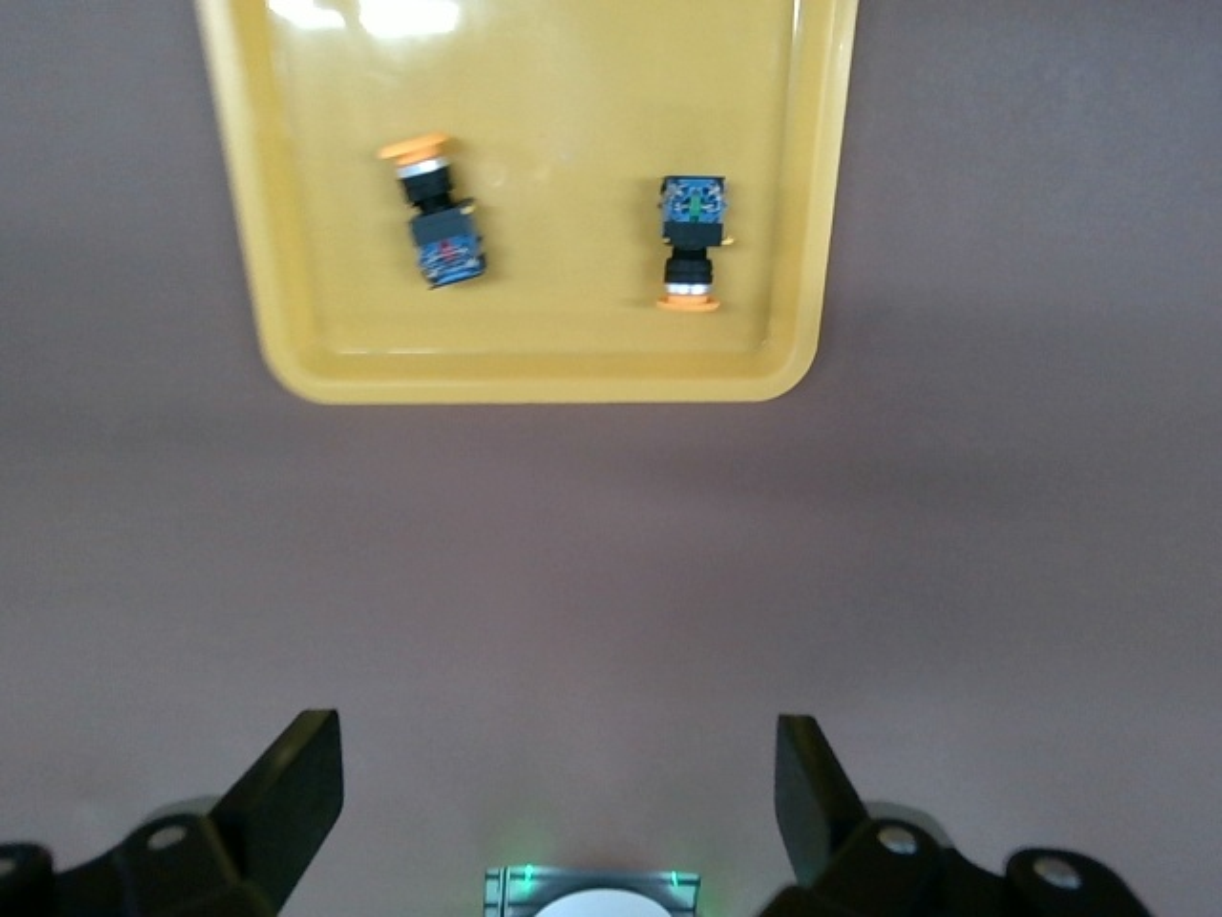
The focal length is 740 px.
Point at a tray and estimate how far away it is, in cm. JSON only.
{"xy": [573, 115], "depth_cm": 41.8}
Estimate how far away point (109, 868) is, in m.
0.101
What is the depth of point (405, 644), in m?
0.556
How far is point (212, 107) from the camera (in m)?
0.409
